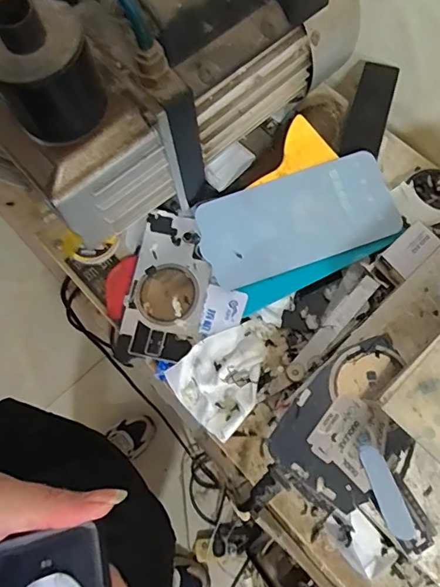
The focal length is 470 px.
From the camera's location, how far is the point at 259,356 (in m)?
0.368

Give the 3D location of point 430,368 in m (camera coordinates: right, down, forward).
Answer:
(0.107, 0.038, 0.239)

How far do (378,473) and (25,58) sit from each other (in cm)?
29.7

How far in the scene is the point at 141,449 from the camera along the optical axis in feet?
4.392

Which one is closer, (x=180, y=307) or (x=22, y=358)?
(x=180, y=307)

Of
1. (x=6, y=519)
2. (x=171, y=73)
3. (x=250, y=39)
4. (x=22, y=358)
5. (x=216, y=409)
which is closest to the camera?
(x=6, y=519)

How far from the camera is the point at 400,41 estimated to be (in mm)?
447

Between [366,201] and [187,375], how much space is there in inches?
8.16

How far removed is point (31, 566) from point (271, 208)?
0.295 metres

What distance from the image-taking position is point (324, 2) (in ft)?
1.084

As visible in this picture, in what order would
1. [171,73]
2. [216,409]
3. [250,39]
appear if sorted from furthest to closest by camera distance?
1. [216,409]
2. [250,39]
3. [171,73]

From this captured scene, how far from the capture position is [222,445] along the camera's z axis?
1.175 ft

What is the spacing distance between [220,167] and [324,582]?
0.356m

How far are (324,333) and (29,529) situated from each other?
238 millimetres

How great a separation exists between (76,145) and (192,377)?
7.51 inches

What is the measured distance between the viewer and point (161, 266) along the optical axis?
0.404 meters

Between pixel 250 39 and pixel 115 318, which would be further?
pixel 115 318

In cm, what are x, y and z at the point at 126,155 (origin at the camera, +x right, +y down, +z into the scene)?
(-6.0, -8.8, 29.8)

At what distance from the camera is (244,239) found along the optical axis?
1.268 feet

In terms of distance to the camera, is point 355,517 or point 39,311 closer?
point 355,517

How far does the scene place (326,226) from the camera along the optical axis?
39.0 centimetres

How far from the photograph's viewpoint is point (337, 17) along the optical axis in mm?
349

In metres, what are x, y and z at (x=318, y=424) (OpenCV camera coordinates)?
(0.059, 0.079, 0.281)
